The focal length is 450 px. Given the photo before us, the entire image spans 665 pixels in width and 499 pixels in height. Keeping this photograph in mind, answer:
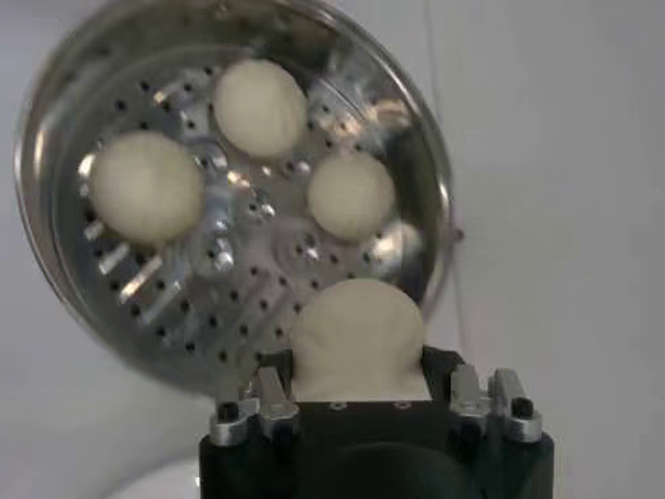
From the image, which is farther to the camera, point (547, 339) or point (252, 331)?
point (547, 339)

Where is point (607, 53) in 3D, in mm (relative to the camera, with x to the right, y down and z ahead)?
(524, -373, 841)

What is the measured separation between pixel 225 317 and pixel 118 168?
129mm

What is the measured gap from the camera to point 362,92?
1.289ft

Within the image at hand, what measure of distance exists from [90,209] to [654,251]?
0.864 meters

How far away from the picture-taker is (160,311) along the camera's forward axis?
322 mm

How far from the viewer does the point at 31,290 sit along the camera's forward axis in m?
0.421

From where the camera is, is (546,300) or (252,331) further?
(546,300)

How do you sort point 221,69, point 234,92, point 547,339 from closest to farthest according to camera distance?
point 234,92, point 221,69, point 547,339

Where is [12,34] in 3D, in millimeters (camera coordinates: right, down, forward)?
(-328, -220, 463)

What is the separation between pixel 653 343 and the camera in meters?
0.711

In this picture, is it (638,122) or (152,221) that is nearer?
(152,221)

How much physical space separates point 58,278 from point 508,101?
68.3 cm

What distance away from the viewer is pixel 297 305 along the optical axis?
14.43 inches

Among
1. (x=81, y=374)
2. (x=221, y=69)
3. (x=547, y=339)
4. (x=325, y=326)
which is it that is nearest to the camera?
(x=325, y=326)

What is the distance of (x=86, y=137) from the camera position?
12.79 inches

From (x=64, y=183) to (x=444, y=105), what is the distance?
521mm

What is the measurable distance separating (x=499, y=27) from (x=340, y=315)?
0.704 m

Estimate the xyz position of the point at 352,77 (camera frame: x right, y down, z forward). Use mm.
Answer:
(18, -148, 387)

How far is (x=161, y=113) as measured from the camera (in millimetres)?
353

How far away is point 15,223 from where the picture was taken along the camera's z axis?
428mm

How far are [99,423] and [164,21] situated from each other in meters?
0.355

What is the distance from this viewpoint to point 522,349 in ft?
2.017
